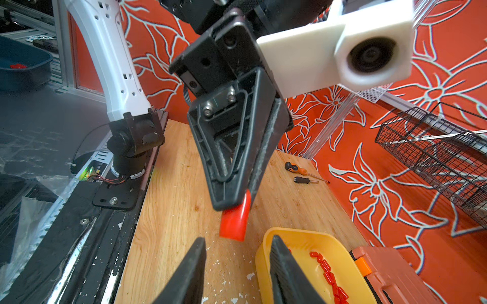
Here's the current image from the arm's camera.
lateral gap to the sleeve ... Left 0.3cm.
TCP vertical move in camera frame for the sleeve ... Up.
